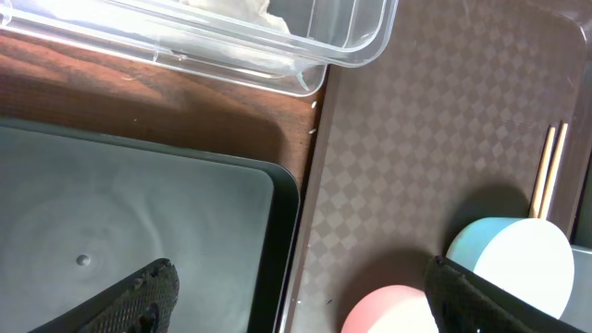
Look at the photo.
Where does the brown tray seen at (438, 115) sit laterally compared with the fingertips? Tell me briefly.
For the brown tray: 12.9 centimetres to the right.
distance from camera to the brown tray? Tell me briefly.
Looks like 27.4 centimetres.
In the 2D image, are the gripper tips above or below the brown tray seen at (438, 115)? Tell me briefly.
In the 2D image, the gripper tips are below the brown tray seen at (438, 115).
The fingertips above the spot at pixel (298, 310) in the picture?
Yes.
